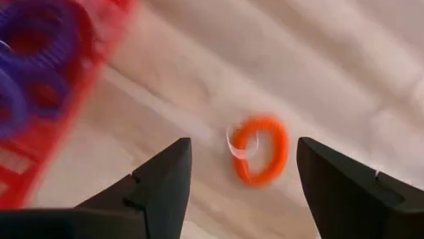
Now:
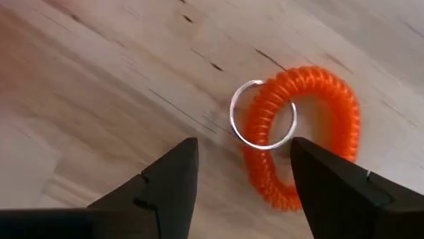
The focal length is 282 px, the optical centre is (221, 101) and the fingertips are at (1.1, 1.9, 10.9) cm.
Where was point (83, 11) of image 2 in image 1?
[157, 90]
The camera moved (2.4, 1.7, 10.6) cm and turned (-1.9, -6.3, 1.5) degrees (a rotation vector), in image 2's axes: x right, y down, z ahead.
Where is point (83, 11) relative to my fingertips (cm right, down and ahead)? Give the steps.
In image 1: (157, 90)
Lens distortion: small
Corrected for the turn = (157, 90) rotated by (1.9, 6.3, -1.5) degrees = (188, 82)
Disparity in x = 188 - 83 = 105 px
Pixels from centre = 188 - 221 = -33 px
Depth = (focal length * move right - pixels from centre * move ahead) / disparity = (282 * 2.4 - (-33) * 10.6) / 105 = (676.8 - (-349.8)) / 105 = 1026.6 / 105 = 9.8 cm
Right of the camera = (x - centre x) * depth / focal length = (83 - 221) * 9.8 / 282 = -4.8 cm
Down from the camera = (y - centre y) * depth / focal length = (11 - 101) * 9.8 / 282 = -3.1 cm
Offset = (right, down, depth) - fingertips = (-4.8, -3.1, 9.8) - (1.1, 1.9, 10.9) = (-5.9, -5.0, -1.1) cm
Between the fingers? no
